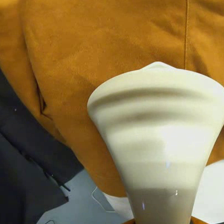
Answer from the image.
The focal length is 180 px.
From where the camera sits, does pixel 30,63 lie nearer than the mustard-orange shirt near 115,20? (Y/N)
N

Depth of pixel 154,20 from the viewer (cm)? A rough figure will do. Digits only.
10

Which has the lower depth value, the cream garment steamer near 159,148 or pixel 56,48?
cream garment steamer near 159,148

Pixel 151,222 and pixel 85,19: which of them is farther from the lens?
pixel 85,19

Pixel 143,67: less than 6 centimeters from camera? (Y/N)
N

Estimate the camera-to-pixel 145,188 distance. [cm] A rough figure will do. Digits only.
10

